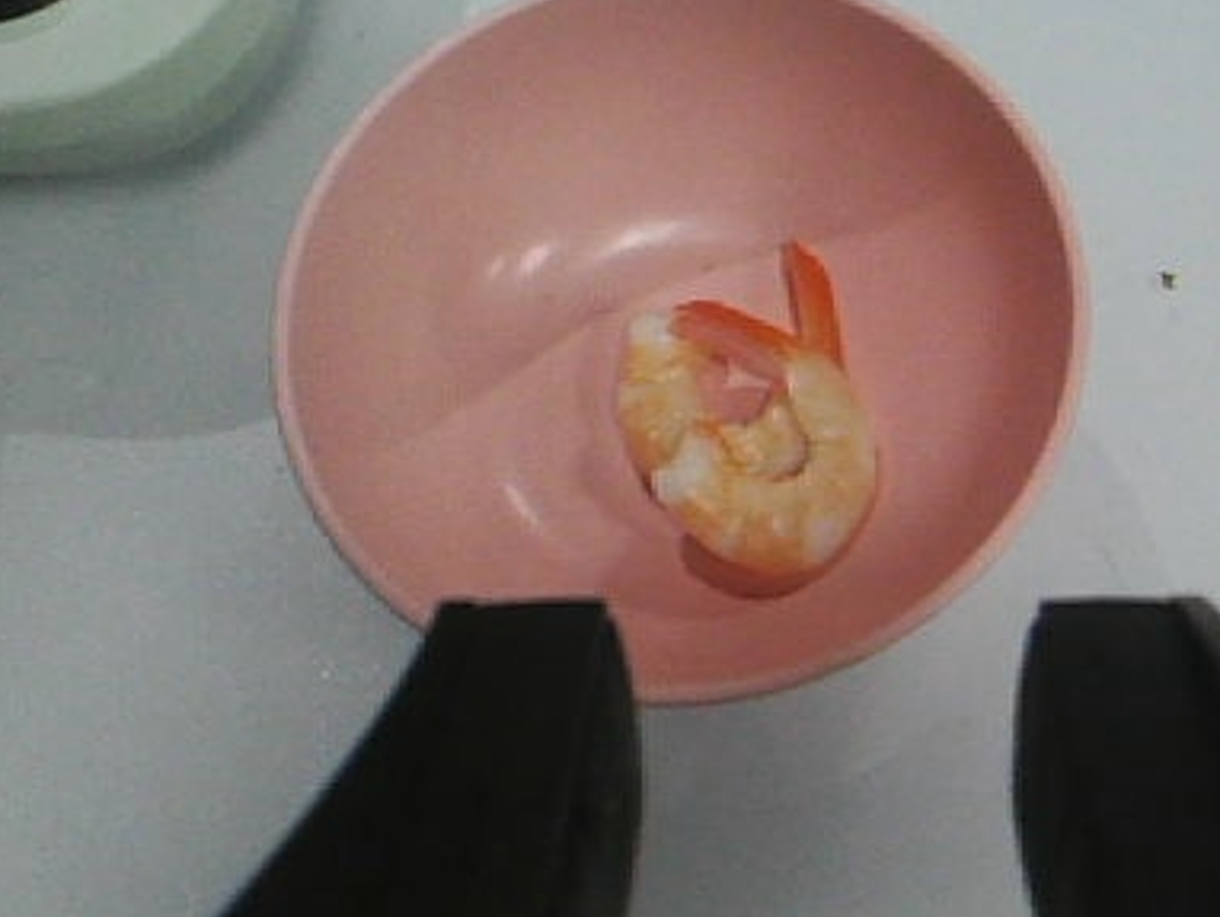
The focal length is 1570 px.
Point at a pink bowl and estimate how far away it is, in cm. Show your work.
Location: (416, 254)
Endpoints: (312, 198), (1055, 453)
Apparent size = √((1055 - 312)² + (453 - 198)²) = 786 px
Physical size ≈ 13.4 cm
Distance from the camera = focal length × physical size / apparent size = 1570 × 13.4 / 786 = 26.8 cm
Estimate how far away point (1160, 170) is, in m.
0.340
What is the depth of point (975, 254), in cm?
29.8
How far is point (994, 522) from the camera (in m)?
0.250
